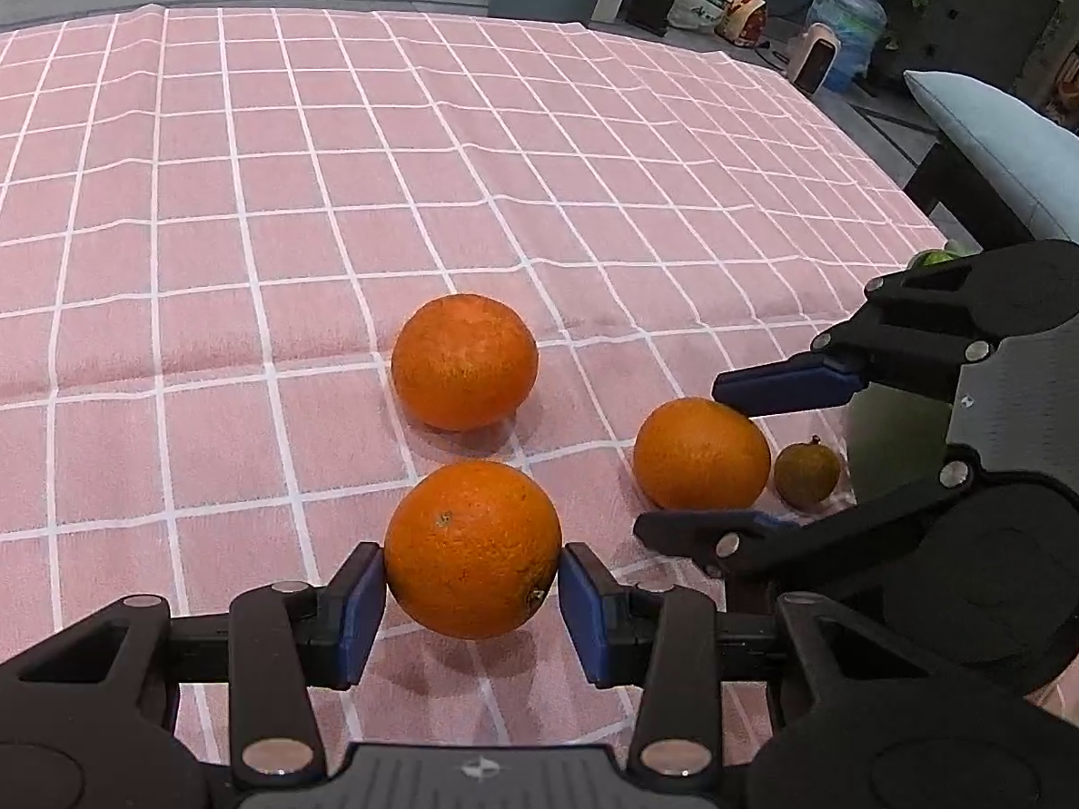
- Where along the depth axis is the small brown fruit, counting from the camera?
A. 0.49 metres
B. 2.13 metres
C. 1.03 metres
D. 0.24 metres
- D
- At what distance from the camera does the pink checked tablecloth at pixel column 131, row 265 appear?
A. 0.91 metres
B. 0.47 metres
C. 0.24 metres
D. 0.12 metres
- C
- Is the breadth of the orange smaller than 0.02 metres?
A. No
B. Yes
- A
